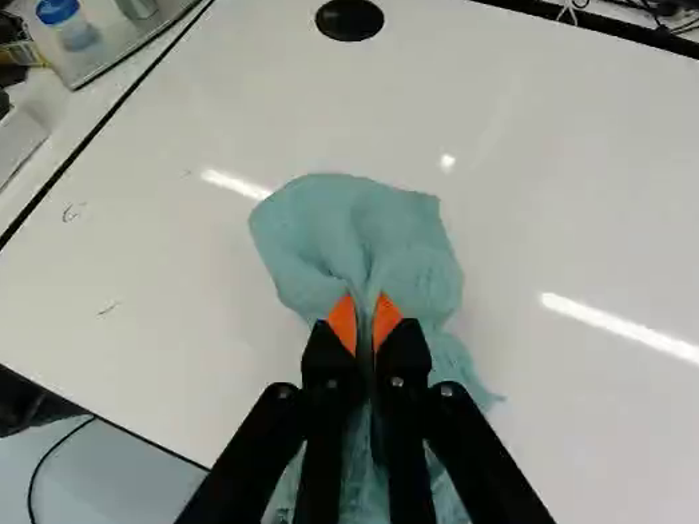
Query: Depth-wise, pixel column 451, row 26 or pixel column 679, row 368: which comes first? Format: JSON
Result: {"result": "pixel column 679, row 368"}
Query: Under 9 inches from the camera, pixel column 190, row 272? Format: JSON
Result: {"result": false}
Query: Of the two, pixel column 441, row 142 and pixel column 695, row 447, which one is farther back? Format: JSON
Result: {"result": "pixel column 441, row 142"}
Query: depth of pixel column 595, row 35
Measure in inches. Round it. Format: JSON
Result: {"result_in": 15}
Query: Can you tell how far pixel column 404, row 30 is from the camera in inches? Round it. Format: JSON
Result: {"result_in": 16}
Query: Tell me how far it is between pixel column 679, row 368 and pixel column 404, row 30. Measure in inches. Round it. Format: JSON
Result: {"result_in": 18}
Query: Judging from the image, how far is pixel column 190, row 272 from pixel column 595, row 35 in inches? Round it. Format: JSON
Result: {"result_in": 22}
